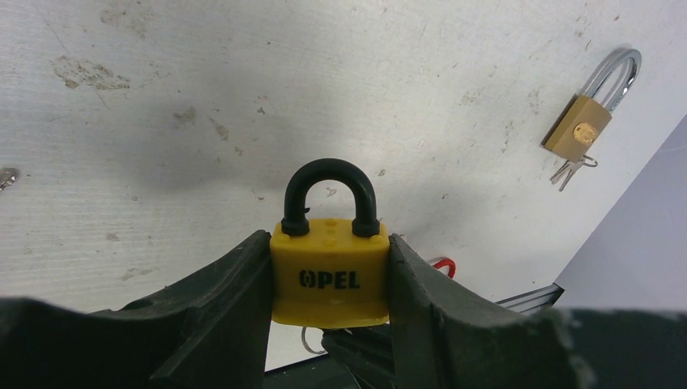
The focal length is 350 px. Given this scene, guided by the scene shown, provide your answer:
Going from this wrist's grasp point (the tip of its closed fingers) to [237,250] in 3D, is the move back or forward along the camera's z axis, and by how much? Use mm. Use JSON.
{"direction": "back", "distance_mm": 32}

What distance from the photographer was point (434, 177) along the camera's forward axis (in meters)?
0.260

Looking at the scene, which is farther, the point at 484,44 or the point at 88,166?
the point at 484,44

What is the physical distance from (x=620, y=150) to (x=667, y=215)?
7.88 inches

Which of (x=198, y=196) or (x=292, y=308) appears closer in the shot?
(x=292, y=308)

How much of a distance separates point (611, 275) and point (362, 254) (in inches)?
25.09

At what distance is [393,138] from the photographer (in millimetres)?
217

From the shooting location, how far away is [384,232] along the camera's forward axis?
0.132 metres

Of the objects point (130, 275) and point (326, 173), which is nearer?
point (326, 173)

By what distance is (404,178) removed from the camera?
24.3 centimetres

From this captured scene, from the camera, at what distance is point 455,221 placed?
0.312m

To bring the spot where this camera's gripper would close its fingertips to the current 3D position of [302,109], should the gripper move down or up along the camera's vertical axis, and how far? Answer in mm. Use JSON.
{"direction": "up", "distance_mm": 61}

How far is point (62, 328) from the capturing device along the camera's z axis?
0.039 meters

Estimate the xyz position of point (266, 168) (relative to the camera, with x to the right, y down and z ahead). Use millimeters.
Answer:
(-39, -16, 183)

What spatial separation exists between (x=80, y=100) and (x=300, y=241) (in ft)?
0.315

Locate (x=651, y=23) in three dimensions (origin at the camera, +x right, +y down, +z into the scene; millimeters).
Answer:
(260, -147, 292)

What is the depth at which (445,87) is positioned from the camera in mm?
214

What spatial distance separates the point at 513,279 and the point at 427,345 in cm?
47.5

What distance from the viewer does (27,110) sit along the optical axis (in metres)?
0.121

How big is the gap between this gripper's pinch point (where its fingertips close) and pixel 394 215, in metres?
0.120

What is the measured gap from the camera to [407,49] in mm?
185

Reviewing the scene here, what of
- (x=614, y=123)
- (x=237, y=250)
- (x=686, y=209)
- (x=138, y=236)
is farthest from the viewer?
(x=686, y=209)

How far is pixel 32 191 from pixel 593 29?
352 millimetres

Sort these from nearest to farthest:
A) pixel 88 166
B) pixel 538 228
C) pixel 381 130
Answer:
pixel 88 166 → pixel 381 130 → pixel 538 228

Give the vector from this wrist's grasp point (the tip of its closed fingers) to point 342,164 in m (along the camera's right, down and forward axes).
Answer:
(0.005, -0.029, -0.028)

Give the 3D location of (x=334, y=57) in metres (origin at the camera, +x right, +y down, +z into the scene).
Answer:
(-0.004, -0.068, 0.167)

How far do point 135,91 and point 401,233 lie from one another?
0.205 meters
